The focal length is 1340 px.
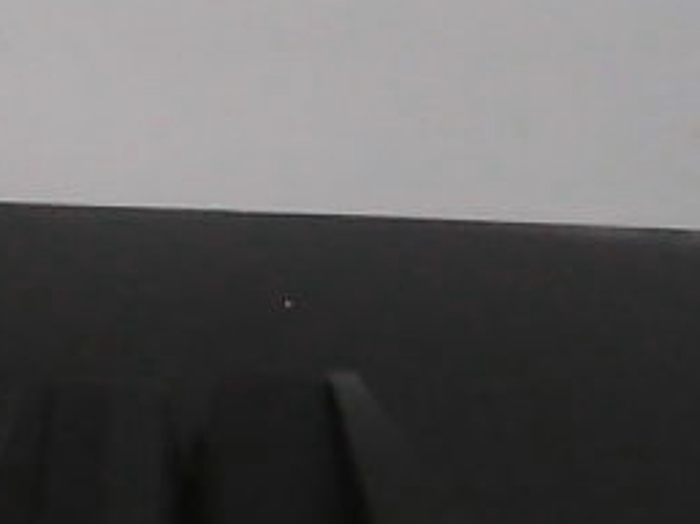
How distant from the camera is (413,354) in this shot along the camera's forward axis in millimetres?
679

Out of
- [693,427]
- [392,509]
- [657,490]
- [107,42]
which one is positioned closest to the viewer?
[392,509]

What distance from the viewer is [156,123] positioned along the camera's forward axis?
0.815m

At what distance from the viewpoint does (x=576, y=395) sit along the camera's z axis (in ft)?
2.153

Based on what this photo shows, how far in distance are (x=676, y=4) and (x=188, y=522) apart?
2.471 ft

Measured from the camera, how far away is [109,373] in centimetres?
64.0

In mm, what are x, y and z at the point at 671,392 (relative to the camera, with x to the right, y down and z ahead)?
(148, 59, 667)

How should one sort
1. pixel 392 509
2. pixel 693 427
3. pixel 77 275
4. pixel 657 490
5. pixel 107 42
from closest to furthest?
pixel 392 509
pixel 657 490
pixel 693 427
pixel 77 275
pixel 107 42

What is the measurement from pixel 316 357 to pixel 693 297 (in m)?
0.227

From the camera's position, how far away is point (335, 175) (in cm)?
83.6

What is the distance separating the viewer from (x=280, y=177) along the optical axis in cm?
83.4

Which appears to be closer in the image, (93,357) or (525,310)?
(93,357)

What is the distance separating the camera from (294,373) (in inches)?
25.61

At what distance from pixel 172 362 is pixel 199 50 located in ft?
0.751

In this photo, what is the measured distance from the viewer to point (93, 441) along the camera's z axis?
10.6 centimetres

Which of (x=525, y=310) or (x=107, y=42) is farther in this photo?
(x=107, y=42)

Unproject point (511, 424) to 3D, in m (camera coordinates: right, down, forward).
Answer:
(0.070, 0.071, 0.625)

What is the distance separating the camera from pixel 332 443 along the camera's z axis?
0.355 ft

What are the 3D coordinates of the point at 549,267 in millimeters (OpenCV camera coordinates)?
(112, 2, 790)

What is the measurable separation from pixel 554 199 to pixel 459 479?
310mm

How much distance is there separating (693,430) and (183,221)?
0.324 meters

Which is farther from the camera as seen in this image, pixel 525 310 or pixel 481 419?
pixel 525 310

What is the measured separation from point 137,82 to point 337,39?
125 mm
